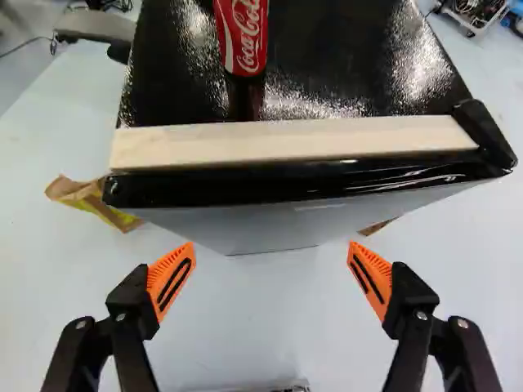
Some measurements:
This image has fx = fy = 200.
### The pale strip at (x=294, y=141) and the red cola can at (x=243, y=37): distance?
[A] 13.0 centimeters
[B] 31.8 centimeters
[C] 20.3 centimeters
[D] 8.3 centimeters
[A] 13.0 centimeters

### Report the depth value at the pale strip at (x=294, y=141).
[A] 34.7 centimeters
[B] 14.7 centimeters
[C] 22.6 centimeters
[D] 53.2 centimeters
[C] 22.6 centimeters

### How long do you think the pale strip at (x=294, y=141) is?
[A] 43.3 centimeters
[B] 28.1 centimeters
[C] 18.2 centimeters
[A] 43.3 centimeters

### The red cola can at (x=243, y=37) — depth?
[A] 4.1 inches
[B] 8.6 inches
[B] 8.6 inches

